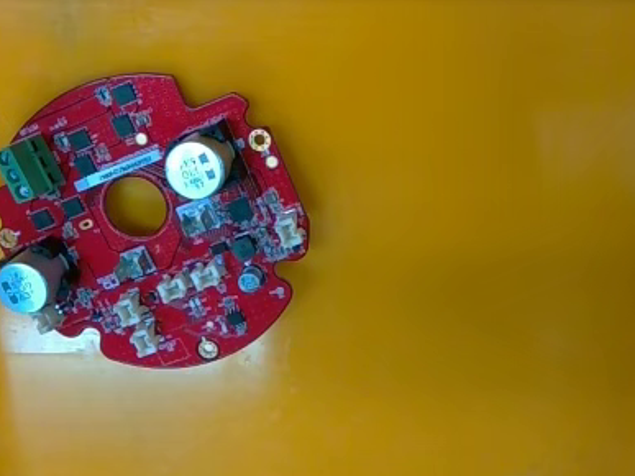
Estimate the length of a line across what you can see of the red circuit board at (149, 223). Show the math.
Physical span ≈ 9.1 cm
Edge pixels: (90, 84), (208, 360)
Span in pixels = √((208 - 90)² + (360 - 84)²) = 300 px
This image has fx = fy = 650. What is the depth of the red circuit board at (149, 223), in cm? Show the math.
Distance = focal length · physical span / span in pixels = 650 · 9.1 / 300 = 19.7 cm
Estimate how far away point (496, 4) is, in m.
0.169
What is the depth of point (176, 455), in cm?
24.4
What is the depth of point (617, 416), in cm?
23.4
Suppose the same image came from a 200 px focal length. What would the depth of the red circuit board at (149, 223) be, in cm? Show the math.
Distance = focal length · physical span / span in pixels = 200 · 9.1 / 300 = 6.1 cm
